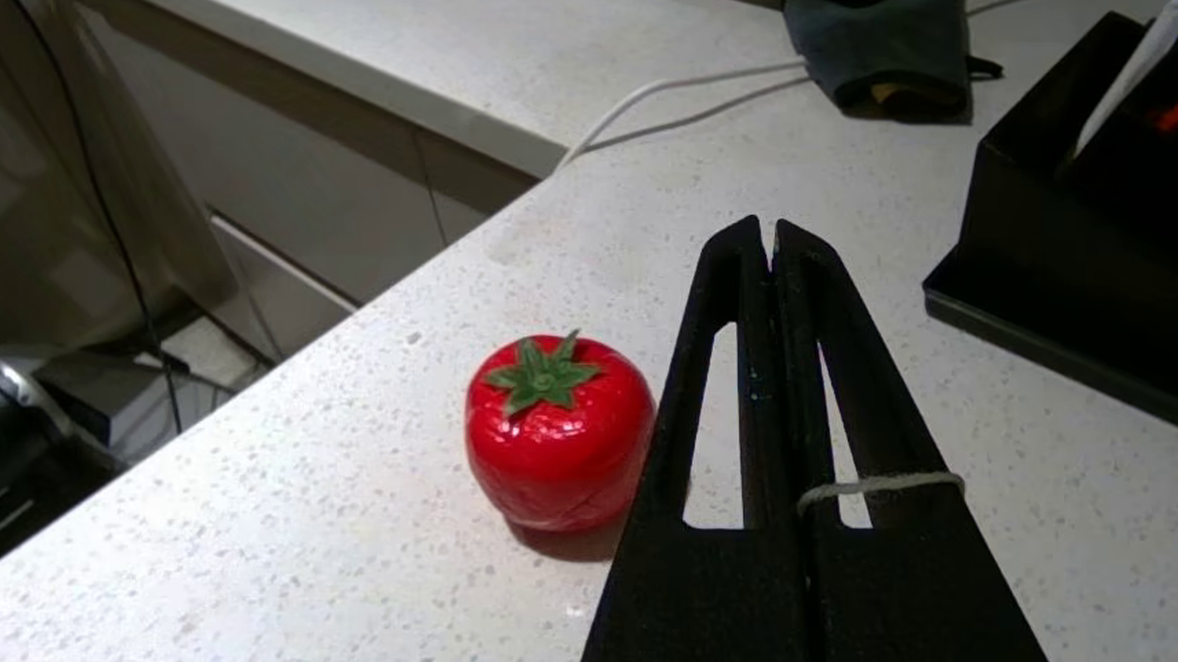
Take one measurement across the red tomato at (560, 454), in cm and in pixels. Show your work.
Physical span: about 7.3 cm
Edge pixels: (560, 337), (560, 530)
Span in pixels = 530 - 337 = 193 px
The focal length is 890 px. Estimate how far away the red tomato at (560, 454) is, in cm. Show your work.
Depth = focal length * physical span / span in pixels = 890 * 7.3 / 193 = 33.7 cm
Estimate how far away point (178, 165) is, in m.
1.19
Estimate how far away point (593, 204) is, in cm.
52.5
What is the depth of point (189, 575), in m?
0.35
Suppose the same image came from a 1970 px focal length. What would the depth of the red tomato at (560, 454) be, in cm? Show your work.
Depth = focal length * physical span / span in pixels = 1970 * 7.3 / 193 = 74.5 cm
